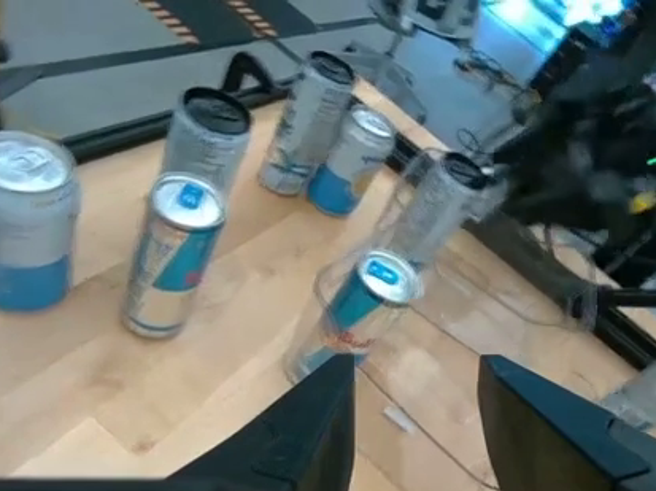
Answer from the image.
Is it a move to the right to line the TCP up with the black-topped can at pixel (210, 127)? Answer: no
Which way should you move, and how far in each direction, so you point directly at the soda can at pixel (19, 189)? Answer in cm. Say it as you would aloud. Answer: twenty-two centimetres left, one centimetre up
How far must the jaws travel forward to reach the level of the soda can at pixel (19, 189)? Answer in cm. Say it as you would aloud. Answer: twenty-one centimetres
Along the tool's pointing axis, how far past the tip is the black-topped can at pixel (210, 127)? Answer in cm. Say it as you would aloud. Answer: twenty-nine centimetres
